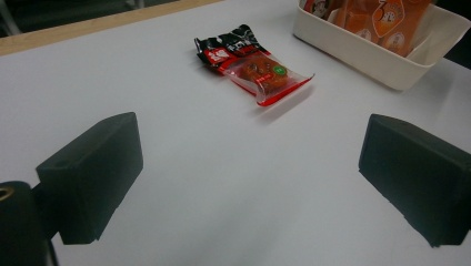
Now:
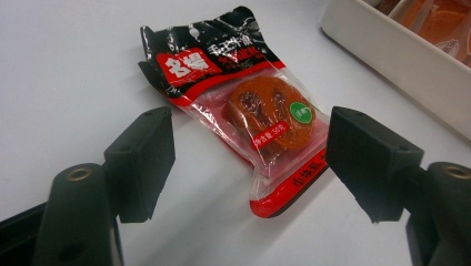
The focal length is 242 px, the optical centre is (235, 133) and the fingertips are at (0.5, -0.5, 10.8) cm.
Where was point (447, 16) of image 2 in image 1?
[358, 17]
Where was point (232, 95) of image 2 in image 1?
[244, 65]
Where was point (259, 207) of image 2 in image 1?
[261, 103]
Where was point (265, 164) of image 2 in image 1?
[262, 89]
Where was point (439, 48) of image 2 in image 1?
[356, 34]
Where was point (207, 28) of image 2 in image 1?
[225, 37]
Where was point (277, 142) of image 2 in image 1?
[267, 81]
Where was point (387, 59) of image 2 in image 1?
[332, 45]
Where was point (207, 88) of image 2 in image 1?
[230, 63]
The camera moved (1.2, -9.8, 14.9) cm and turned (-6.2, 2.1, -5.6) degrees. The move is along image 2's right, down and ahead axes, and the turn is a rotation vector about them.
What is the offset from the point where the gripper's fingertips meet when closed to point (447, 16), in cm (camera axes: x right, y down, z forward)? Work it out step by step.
Same point in image 1: (358, 17)
Lens distortion: small
With the camera's turn undone = (358, 17) rotated by (6.2, -2.1, 5.6) degrees = (366, -1)
Parallax in x = 366 - 447 = -81 px
Pixels from centre = 366 - 235 = 131 px
Depth = (focal length · move right - pixels from centre · move ahead) / parallax = (242 · 1.2 - 131 · 14.9) / (-81) = (290.4 - 1951.9) / (-81) = -1661.5 / (-81) = 20.5 cm
Right of the camera ≈ 18.1 cm
Down from the camera ≈ -10.0 cm
Offset = (right, down, depth) - fingertips = (18.1, -10.0, 20.5) - (0.5, -0.5, 10.8) = (17.6, -9.5, 9.7) cm
Is that point where the fingertips would close? no
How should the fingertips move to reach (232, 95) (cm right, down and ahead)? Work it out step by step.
Same point in image 1: (244, 65)
Lens distortion: small
With the camera's turn undone = (244, 65) rotated by (6.2, -2.1, 5.6) degrees = (243, 37)
Parallax in y = 37 - 95 = -58 px
Pixels from centre = 37 - 133 = -96 px
Depth = (focal length · move down - pixels from centre · move ahead) / parallax = (242 · (-9.8) - (-96) · 14.9) / (-58) = (-2371.6 - (-1430.4)) / (-58) = -941.2 / (-58) = 16.2 cm
Right of the camera = (x - centre x) · depth / focal length = (232 - 235) · 16.2 / 242 = -0.2 cm
Down from the camera = (y - centre y) · depth / focal length = (95 - 133) · 16.2 / 242 = -2.5 cm
Offset = (right, down, depth) - fingertips = (-0.2, -2.5, 16.2) - (0.5, -0.5, 10.8) = (-0.7, -2.0, 5.4) cm
Is that point where the fingertips would close? no
